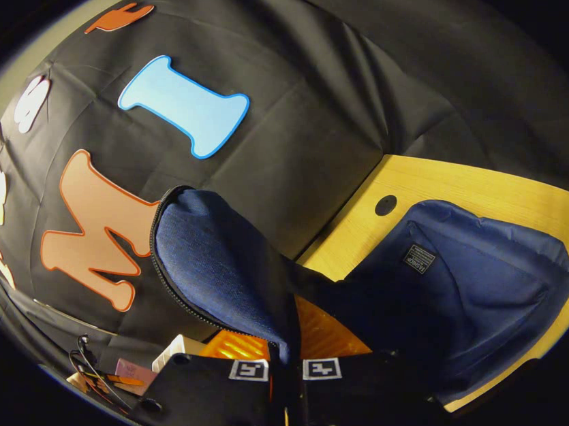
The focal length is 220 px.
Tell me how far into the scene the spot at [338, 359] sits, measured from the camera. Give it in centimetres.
6.5 centimetres

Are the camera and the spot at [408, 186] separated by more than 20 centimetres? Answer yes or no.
Yes

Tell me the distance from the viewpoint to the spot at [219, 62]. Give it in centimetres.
35.2 centimetres

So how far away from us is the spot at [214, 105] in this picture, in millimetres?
378 millimetres

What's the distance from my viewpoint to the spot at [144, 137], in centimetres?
36.1 centimetres

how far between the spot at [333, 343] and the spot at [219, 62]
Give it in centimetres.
54.5 centimetres

